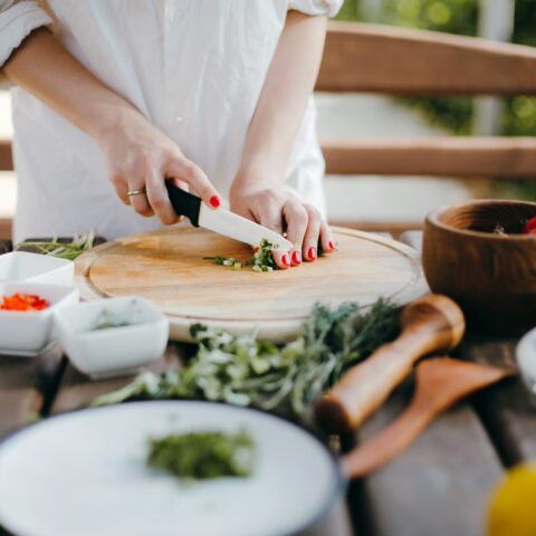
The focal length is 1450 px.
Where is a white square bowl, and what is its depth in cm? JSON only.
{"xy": [113, 340], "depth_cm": 117.9}
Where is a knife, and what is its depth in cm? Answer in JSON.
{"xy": [222, 220], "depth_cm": 152.4}
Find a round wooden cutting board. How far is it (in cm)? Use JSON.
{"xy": [247, 290], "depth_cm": 141.1}
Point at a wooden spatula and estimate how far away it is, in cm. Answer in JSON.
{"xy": [421, 409], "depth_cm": 111.7}
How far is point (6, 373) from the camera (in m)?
1.214
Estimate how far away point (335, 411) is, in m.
1.089
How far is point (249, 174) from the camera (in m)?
1.662
